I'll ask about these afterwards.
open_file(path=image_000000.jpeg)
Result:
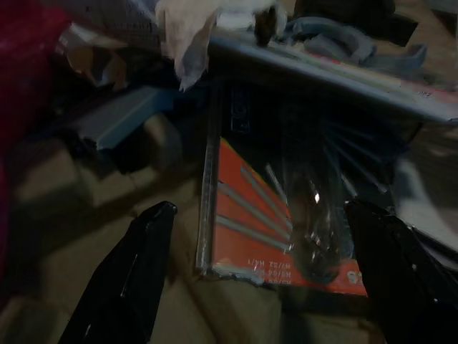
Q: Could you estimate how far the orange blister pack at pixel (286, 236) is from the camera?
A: 131 millimeters.
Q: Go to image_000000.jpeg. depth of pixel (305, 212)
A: 140 millimeters.
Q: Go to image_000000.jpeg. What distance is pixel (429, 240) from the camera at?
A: 150 millimeters.
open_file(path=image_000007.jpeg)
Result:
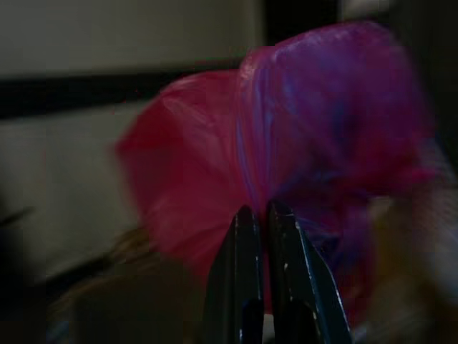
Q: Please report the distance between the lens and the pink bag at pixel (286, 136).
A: 121 millimeters.
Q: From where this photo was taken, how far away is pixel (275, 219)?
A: 92 millimeters.
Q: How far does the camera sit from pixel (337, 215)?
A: 132 millimeters.
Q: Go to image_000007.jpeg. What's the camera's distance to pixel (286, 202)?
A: 117 millimeters.
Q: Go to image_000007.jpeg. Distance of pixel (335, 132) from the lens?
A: 134 millimeters.
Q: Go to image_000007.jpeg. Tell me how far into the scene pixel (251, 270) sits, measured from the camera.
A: 75 millimeters.
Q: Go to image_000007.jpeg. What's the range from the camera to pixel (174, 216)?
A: 140 millimeters.
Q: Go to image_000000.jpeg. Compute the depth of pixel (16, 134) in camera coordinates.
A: 127 millimeters.
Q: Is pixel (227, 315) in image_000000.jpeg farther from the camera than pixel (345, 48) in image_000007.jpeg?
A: Nope.
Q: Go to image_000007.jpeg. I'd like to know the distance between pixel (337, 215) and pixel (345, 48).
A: 80 millimeters.
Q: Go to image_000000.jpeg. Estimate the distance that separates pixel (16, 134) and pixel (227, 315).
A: 119 millimeters.
